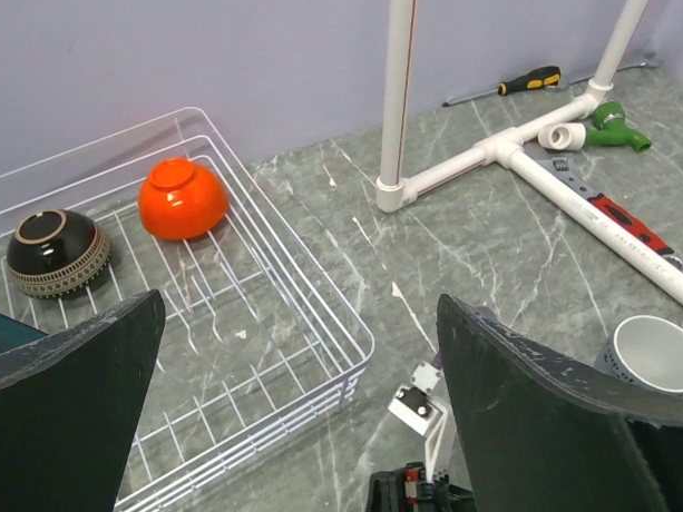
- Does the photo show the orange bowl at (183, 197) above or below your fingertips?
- above
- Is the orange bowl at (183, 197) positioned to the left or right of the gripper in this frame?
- left
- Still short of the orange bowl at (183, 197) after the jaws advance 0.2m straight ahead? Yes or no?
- yes
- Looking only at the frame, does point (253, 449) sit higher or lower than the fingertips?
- lower
